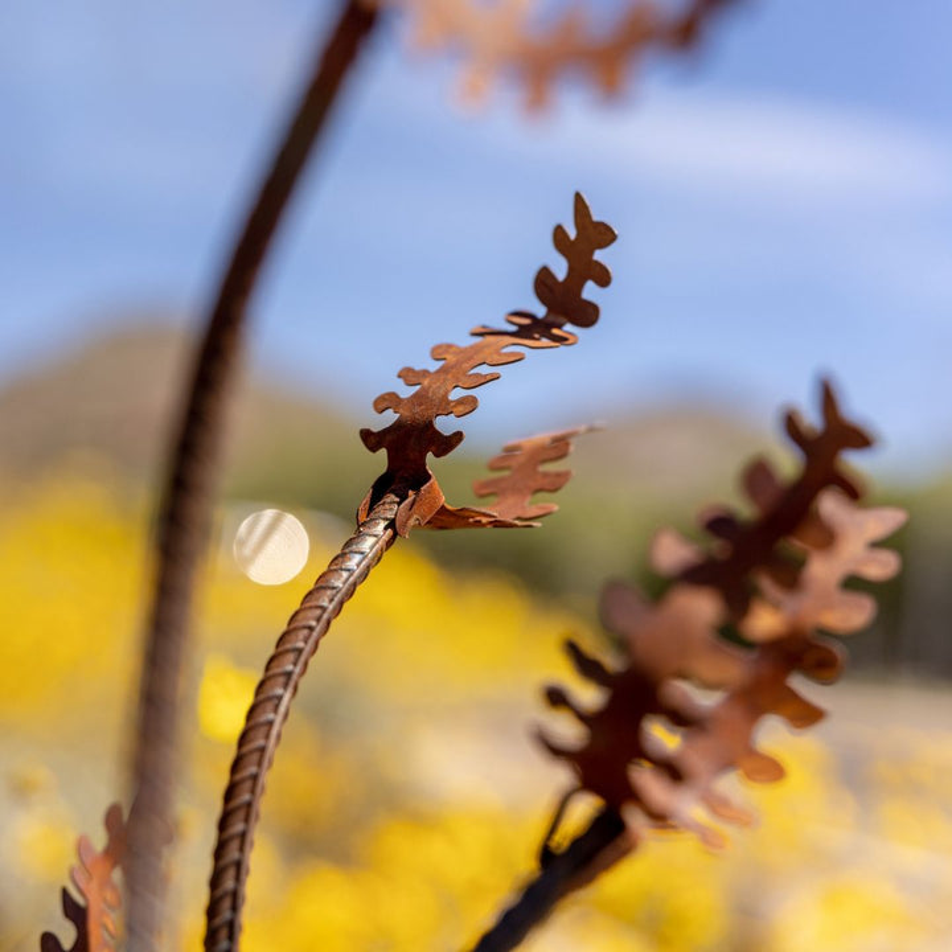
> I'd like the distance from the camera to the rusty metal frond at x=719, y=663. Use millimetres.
656
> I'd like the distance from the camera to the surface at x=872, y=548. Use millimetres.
712
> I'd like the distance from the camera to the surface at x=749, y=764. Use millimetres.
686
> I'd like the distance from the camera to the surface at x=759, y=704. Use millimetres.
688
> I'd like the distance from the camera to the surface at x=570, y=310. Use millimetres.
720
